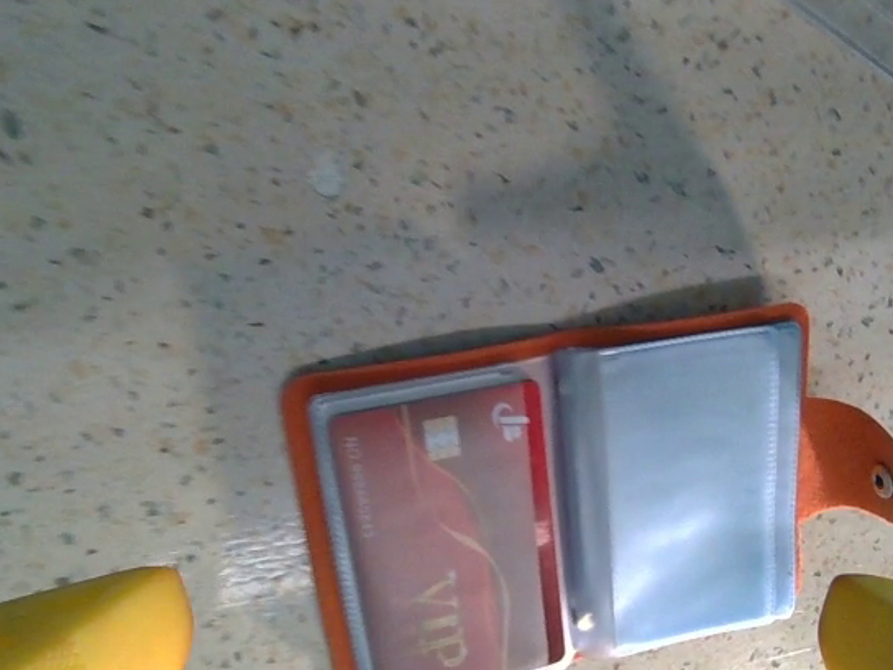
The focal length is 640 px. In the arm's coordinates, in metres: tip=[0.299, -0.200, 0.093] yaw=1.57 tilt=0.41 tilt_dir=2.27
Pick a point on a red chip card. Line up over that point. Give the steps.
Red chip card: pixel (440, 475)
Spot straight below the gripper: (414, 451)
Gap right in the image: about 0.007 m
Gap up in the image: about -0.007 m
Image right, in the arm's axes = (cos(yaw), sin(yaw)) = (cos(1.57), sin(1.57)) = (0.001, 1.000)
Image up, in the arm's axes = (-sin(yaw), cos(yaw)) = (-1.000, 0.001)
Move = gap right * image right + gap up * image up = 0.007 * (0.001, 1.000) + (-0.007) * (-1.000, 0.001) = (0.007, 0.007) m
Goal = tip + move = (0.299, -0.200) + (0.007, 0.007) = (0.306, -0.193) m
Distance to move = sqrt(0.007^2 + 0.007^2) = 0.010 m
Lined up already (within 0.02 m)? 0.010 < 0.02, so yes
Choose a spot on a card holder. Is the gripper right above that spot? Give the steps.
Card holder: pixel (532, 504)
Spot straight below the gripper: (414, 451)
Gap right in the image: about 0.031 m
Gap up in the image: about -0.018 m
Image right, in the arm's axes = (cos(yaw), sin(yaw)) = (cos(1.57), sin(1.57)) = (0.001, 1.000)
Image up, in the arm's axes = (-sin(yaw), cos(yaw)) = (-1.000, 0.001)
Move = gap right * image right + gap up * image up = 0.031 * (0.001, 1.000) + (-0.018) * (-1.000, 0.001) = (0.018, 0.031) m
Goal = tip + move = (0.299, -0.200) + (0.018, 0.031) = (0.317, -0.169) m
Distance to move = sqrt(0.018^2 + 0.031^2) = 0.036 m
Lined up (within 0.02 m)? 0.036 >= 0.02, so no
